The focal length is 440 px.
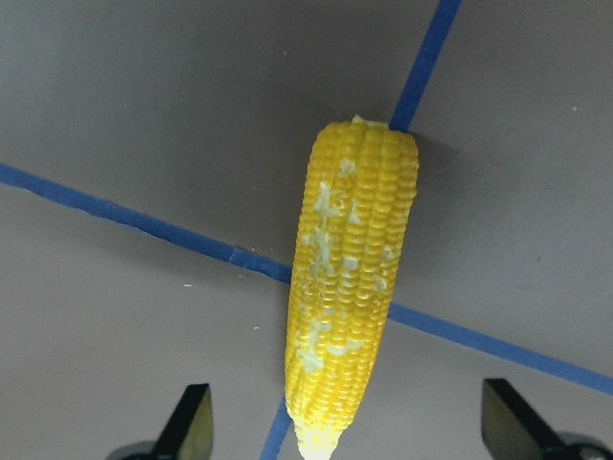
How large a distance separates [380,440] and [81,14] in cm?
28.1

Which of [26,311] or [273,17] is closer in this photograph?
[273,17]

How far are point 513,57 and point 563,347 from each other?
16.0 cm

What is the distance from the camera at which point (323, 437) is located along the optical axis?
22.3 cm

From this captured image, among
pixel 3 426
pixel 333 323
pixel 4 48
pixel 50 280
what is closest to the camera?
pixel 333 323

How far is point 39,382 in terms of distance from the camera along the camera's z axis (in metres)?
0.260

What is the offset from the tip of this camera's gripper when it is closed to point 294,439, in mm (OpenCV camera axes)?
(-22, 67, 104)

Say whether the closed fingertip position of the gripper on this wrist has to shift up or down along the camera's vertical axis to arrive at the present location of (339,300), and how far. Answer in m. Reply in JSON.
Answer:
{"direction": "up", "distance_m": 0.027}

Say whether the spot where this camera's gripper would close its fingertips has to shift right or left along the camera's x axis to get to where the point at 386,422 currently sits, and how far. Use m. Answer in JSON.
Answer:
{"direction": "right", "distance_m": 0.033}

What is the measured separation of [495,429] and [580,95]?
0.171 metres

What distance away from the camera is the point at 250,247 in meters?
0.239

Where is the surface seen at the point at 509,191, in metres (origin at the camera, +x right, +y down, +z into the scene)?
(0.103, -0.020, 0.230)

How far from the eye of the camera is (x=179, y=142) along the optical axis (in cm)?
22.7

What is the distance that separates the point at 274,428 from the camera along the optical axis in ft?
0.865

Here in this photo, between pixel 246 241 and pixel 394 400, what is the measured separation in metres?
0.127

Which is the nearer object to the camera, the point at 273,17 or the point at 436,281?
the point at 273,17

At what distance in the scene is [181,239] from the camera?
0.782 feet

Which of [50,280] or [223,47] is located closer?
[223,47]

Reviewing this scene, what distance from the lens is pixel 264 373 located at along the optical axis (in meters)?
0.256

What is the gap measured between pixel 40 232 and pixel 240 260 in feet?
0.357

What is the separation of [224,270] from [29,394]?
0.471 feet

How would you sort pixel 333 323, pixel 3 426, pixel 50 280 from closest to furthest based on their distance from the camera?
pixel 333 323, pixel 50 280, pixel 3 426

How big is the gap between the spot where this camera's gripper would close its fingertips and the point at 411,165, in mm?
95

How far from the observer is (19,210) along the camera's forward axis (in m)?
0.236

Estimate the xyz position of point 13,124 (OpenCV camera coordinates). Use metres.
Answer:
(-0.152, -0.054, 0.226)

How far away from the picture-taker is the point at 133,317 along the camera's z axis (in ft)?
0.817

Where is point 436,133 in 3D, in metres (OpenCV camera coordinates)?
(0.063, -0.048, 0.224)
